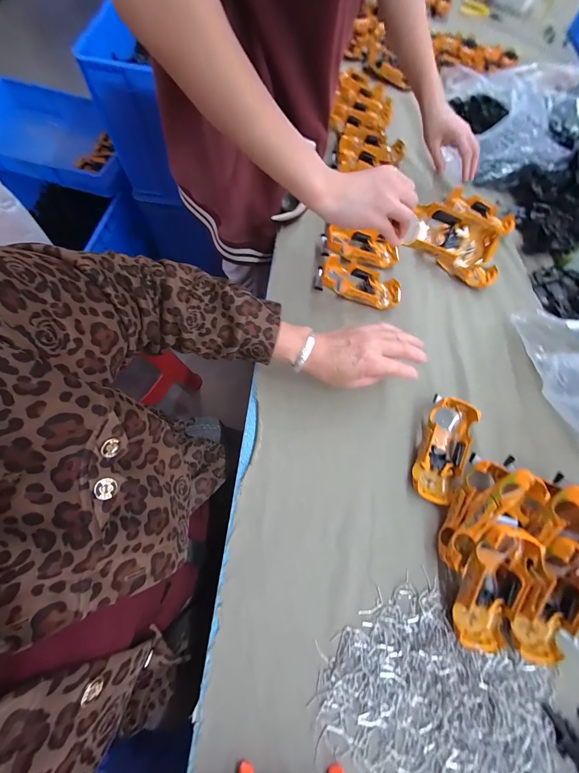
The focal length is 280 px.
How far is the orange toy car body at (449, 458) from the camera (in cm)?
35.3
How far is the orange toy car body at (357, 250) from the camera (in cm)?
47.5
